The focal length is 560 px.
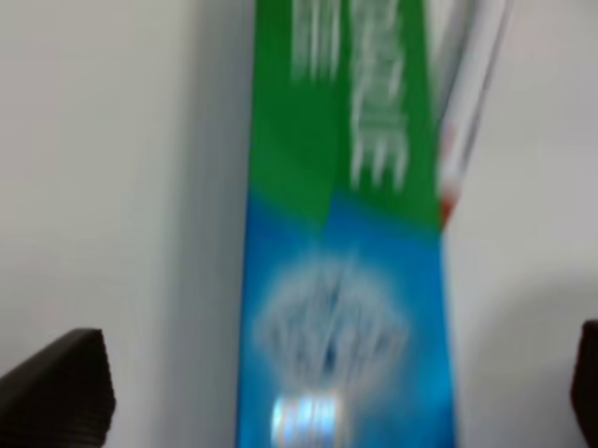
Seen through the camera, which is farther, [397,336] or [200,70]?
[200,70]

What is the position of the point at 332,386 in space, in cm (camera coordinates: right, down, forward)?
(0.7, 4.3, 15.4)

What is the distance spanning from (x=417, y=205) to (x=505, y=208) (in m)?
0.07

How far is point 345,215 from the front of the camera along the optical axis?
0.18 metres

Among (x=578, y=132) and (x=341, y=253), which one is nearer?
(x=341, y=253)

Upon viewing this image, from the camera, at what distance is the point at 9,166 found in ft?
0.69

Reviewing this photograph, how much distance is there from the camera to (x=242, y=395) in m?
0.15

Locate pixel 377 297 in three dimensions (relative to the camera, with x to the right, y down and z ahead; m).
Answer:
(0.021, 0.020, 0.165)

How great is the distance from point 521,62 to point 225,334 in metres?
0.19

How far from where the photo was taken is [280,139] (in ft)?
0.61

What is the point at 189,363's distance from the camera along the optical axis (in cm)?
18.9

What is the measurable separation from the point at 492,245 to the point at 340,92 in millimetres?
87

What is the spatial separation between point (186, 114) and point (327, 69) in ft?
0.21

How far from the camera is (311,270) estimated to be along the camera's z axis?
16.7cm

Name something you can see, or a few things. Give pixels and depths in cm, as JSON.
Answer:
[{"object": "carton", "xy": [341, 279], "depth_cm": 16.6}]

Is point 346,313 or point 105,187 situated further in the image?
point 105,187

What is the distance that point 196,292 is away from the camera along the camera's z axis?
0.656ft

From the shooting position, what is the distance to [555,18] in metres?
0.29
